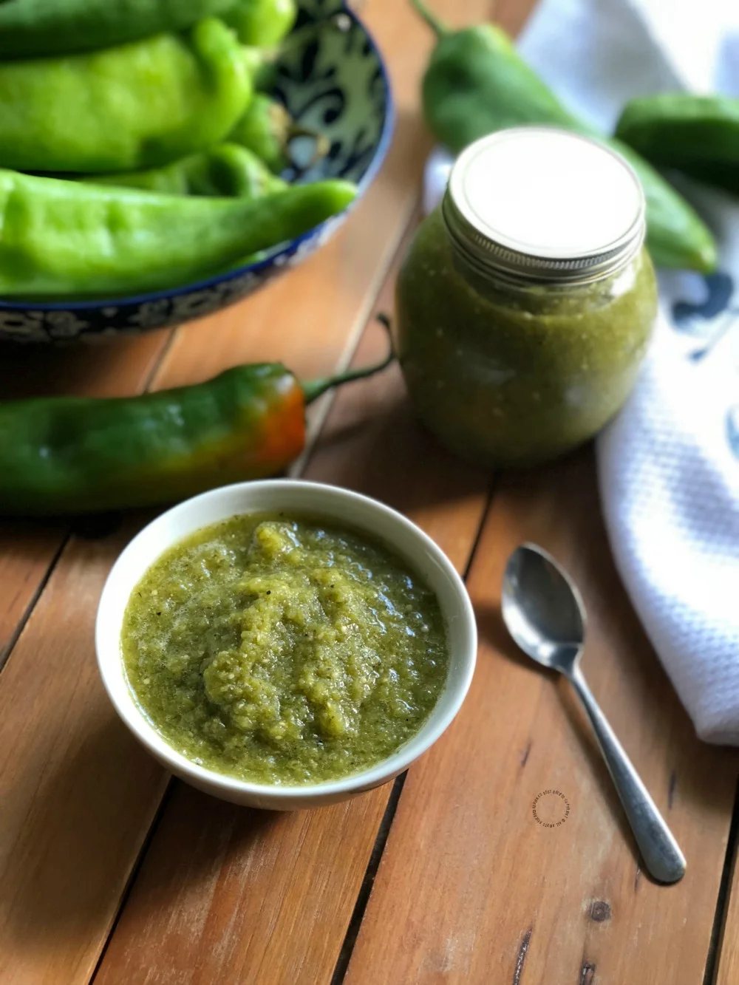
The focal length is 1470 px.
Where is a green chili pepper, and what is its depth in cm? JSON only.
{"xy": [204, 175], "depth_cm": 60.8}
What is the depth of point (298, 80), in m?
0.69
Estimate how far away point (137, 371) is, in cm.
59.1
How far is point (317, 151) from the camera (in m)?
0.64
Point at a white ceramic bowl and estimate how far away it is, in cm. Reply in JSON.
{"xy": [312, 505], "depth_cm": 50.5}
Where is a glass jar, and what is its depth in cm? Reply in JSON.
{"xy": [525, 298], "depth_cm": 51.2}
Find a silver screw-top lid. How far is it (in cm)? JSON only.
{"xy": [544, 206], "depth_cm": 51.2}
